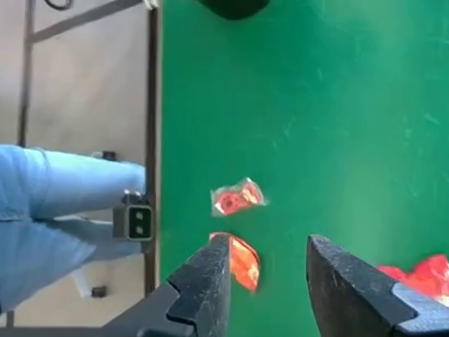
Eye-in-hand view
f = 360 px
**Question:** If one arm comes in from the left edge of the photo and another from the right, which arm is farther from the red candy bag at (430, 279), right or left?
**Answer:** left

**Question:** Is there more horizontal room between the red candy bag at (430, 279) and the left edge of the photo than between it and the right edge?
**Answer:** yes

